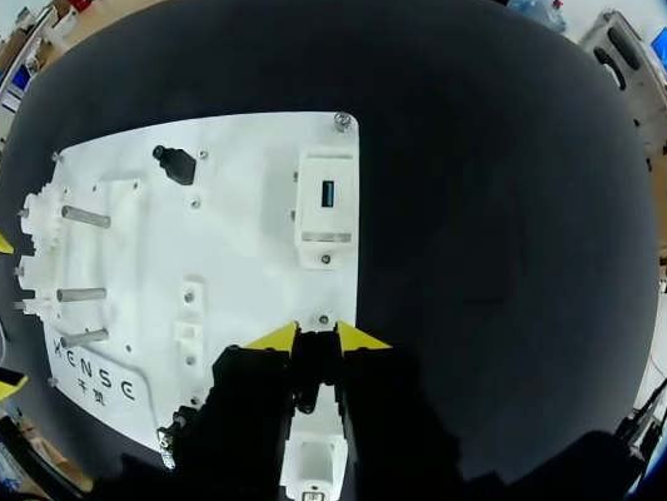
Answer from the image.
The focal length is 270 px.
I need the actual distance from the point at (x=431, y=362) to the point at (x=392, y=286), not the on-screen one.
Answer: approximately 51 mm
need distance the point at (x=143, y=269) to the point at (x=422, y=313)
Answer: approximately 166 mm
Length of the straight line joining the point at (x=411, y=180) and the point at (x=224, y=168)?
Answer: approximately 106 mm
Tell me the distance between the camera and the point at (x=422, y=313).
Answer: approximately 135 mm
